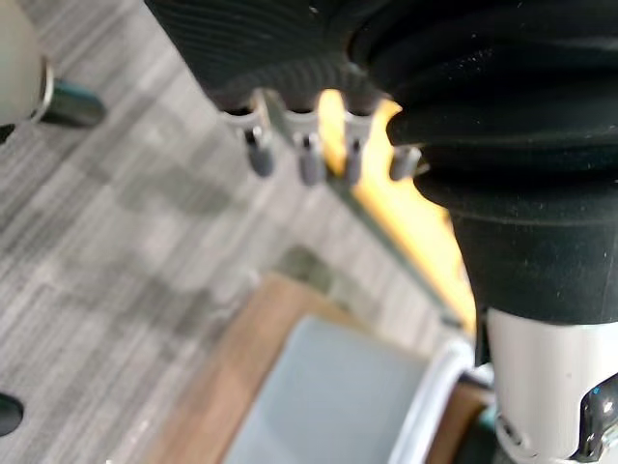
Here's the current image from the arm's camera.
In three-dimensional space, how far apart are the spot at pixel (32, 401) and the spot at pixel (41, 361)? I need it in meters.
0.065 meters
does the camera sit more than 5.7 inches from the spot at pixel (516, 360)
no
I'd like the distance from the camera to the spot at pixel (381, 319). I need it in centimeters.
105.0 centimeters
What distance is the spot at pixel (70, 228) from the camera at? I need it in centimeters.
45.8 centimeters
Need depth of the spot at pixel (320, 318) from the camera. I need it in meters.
0.536 meters
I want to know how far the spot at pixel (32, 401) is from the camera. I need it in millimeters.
442 millimeters
